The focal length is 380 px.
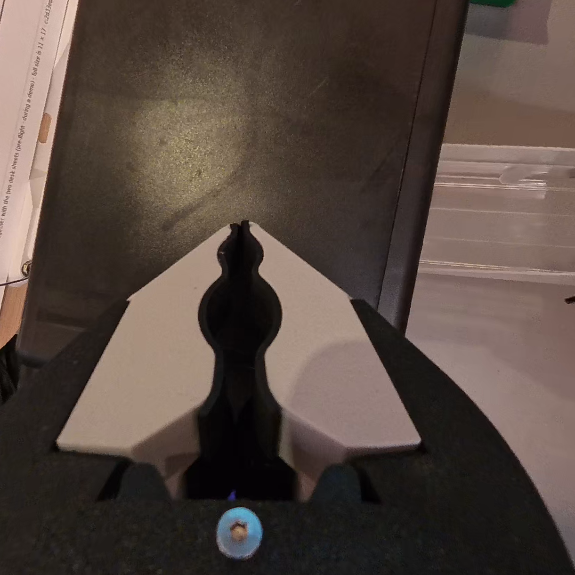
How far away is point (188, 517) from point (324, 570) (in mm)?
18

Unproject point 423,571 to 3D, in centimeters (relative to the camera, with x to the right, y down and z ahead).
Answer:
(1.6, 3.4, 5.0)

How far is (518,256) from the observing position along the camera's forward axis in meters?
0.20

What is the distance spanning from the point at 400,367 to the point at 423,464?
0.068ft

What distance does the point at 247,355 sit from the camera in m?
0.15

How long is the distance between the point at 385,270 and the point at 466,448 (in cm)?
9.0

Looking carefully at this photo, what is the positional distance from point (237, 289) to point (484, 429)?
98 millimetres

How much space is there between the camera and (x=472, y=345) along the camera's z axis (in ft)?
1.22

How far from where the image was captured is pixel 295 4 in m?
0.15

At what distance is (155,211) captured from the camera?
0.496ft

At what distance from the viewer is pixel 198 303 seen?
0.307 feet

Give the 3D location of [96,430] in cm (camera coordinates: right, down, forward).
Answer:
(-3.4, 2.5, 6.4)

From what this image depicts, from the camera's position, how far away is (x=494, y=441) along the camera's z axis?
0.07 meters

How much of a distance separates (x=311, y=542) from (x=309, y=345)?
40 millimetres

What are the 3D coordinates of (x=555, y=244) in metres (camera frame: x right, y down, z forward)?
(0.123, -0.021, 0.193)

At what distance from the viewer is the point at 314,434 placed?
0.225ft

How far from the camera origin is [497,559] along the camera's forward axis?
56 millimetres

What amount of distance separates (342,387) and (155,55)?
0.15 meters
